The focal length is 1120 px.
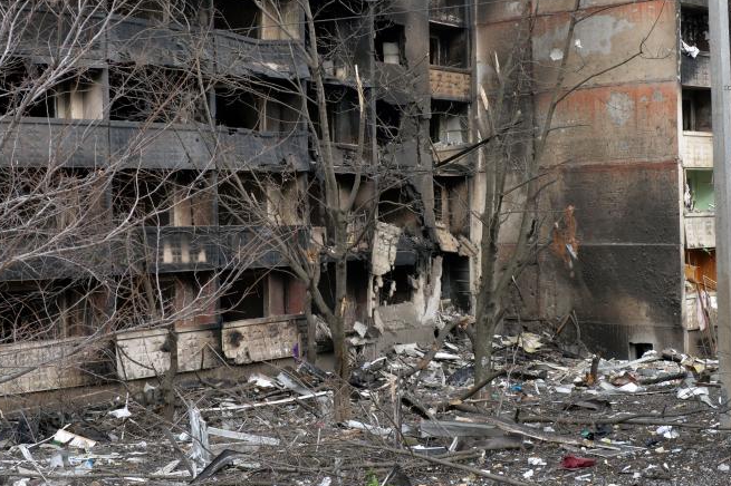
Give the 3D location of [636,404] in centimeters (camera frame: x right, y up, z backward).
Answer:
(456, -271, -1887)

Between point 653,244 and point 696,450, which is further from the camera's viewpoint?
point 653,244

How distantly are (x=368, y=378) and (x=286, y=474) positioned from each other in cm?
1225

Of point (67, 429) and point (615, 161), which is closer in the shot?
point (67, 429)

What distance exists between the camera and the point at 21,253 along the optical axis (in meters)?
6.32

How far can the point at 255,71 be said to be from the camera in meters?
24.2

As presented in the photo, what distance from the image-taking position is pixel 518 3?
1196 inches

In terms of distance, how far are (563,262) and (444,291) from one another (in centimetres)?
331

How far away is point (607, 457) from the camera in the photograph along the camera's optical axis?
42.4ft

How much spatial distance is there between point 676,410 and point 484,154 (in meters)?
14.5

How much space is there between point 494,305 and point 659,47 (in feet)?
32.1

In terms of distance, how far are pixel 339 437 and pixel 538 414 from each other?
4.45m

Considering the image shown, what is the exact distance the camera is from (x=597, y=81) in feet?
94.4

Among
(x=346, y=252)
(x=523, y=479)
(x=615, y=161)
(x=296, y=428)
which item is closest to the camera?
(x=523, y=479)

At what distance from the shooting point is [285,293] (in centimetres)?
2583

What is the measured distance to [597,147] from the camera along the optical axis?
2885 centimetres

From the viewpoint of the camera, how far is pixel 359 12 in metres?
27.0

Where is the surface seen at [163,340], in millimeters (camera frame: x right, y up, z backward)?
(-4113, -1988, -22926)

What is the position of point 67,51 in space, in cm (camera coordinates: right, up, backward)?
(-176, 113, -663)

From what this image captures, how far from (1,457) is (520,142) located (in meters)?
15.5

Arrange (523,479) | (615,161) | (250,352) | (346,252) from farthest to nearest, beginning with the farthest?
(615,161), (250,352), (346,252), (523,479)

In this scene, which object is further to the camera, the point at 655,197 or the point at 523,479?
the point at 655,197

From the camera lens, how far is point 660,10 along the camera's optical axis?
27769 millimetres
